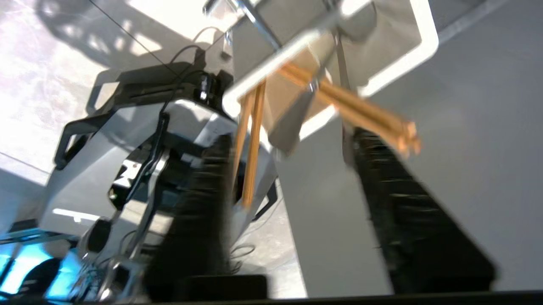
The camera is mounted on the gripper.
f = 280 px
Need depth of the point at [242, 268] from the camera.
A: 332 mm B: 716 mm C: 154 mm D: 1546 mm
D: 1546 mm
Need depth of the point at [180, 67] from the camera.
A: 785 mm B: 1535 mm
A: 785 mm
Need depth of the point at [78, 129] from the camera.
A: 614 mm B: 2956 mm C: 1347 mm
A: 614 mm
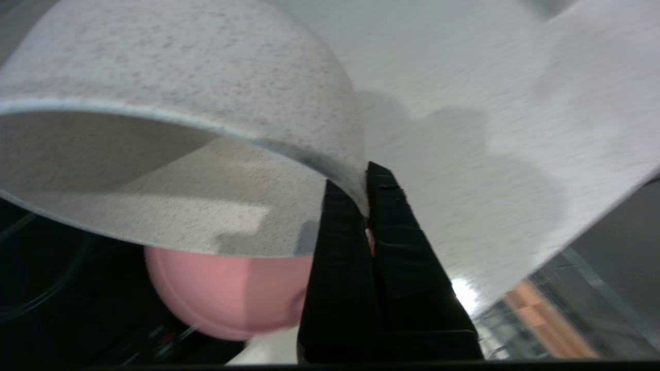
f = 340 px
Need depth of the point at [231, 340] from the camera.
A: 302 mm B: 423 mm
A: 302 mm
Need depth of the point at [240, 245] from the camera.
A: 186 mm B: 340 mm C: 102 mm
A: 186 mm
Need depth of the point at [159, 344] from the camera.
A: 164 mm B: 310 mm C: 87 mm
B: 310 mm
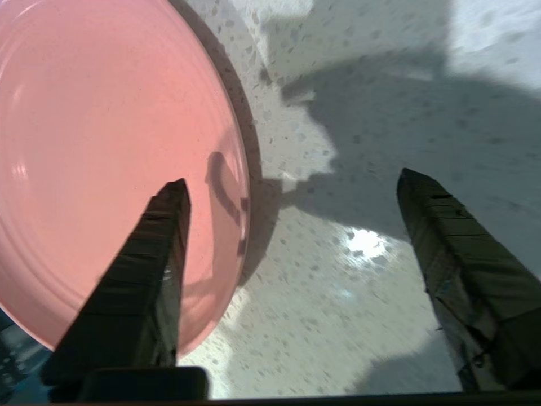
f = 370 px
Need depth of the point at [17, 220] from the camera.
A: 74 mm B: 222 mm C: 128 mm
B: 222 mm
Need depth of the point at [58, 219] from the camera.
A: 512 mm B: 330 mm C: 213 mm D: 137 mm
C: 213 mm
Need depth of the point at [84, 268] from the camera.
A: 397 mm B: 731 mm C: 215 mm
C: 215 mm
